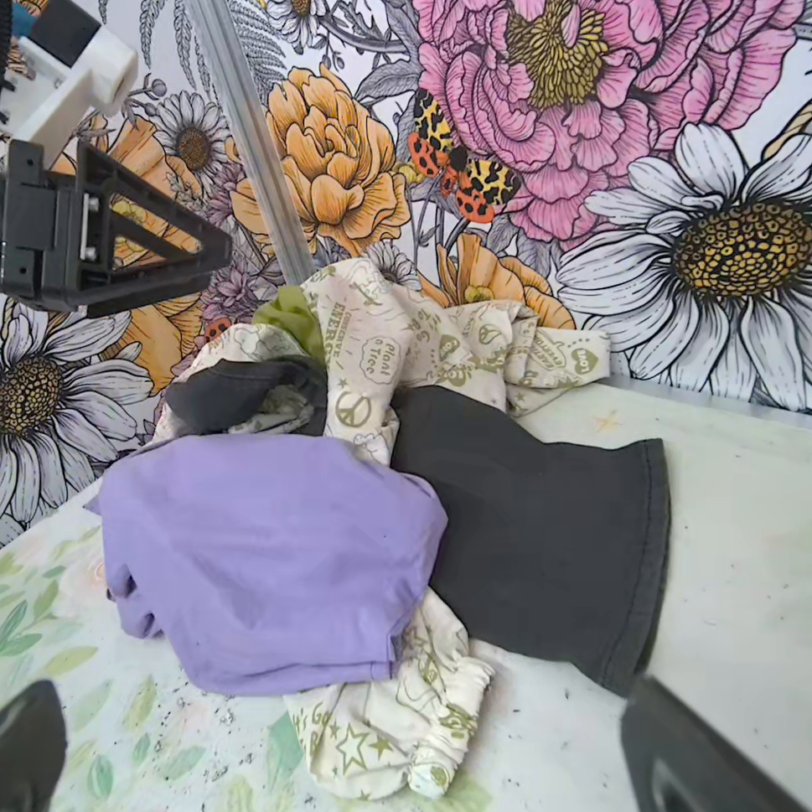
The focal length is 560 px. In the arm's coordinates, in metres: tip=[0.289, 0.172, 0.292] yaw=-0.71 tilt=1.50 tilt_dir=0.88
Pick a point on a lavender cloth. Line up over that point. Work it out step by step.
Lavender cloth: at (270, 541)
Going straight down, the gripper lands: below the picture
Offset right in the picture ≈ -0.116 m
Offset up in the picture ≈ 0.264 m
Picture right, in the arm's axes = (cos(yaw), sin(yaw)) = (cos(-0.71), sin(-0.71)) = (0.758, -0.652)
Picture up, in the arm's axes = (-sin(yaw), cos(yaw)) = (0.652, 0.758)
Move = offset right × picture right + offset up × picture up = -0.116 × (0.758, -0.652) + 0.264 × (0.652, 0.758) = (0.084, 0.276) m
Target = tip + move = (0.289, 0.172) + (0.084, 0.276) = (0.373, 0.448) m
Length of the move = √(0.084² + 0.276²) = 0.288 m
Lined up before moving (within 0.02 m)? 0.288 ≥ 0.02, so no
